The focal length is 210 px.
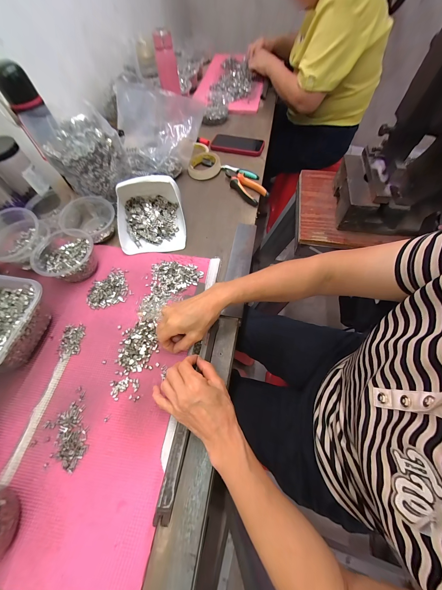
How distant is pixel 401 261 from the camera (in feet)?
0.900

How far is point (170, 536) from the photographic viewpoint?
27.9cm

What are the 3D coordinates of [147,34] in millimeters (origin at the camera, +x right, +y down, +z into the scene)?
(-302, -1065, 878)

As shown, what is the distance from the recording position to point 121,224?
1.662 ft

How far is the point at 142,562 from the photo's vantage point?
0.861ft

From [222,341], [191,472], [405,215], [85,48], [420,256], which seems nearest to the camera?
[420,256]

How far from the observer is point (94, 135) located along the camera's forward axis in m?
0.450

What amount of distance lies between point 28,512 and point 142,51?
141.8cm

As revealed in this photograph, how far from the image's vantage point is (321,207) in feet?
1.995

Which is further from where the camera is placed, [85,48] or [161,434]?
[85,48]

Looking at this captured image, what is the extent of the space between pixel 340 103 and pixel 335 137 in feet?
0.519

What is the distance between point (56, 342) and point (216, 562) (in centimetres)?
90.0

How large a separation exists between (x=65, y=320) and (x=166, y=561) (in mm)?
397

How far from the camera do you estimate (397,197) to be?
18.97 inches

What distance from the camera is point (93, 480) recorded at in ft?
0.990

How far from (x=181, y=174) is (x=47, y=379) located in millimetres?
599

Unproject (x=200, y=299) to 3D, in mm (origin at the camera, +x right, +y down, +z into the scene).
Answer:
(-33, 7, 342)

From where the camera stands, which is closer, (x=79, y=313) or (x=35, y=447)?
(x=35, y=447)

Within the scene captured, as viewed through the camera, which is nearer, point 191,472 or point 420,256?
point 420,256

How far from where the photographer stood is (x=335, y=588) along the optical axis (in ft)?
0.708

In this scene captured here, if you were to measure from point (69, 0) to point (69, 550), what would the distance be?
1.168 m

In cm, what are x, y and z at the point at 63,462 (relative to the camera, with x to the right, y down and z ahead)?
(-22.8, 24.3, 31.1)

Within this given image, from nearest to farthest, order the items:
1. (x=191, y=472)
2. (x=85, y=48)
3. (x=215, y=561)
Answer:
1. (x=191, y=472)
2. (x=85, y=48)
3. (x=215, y=561)
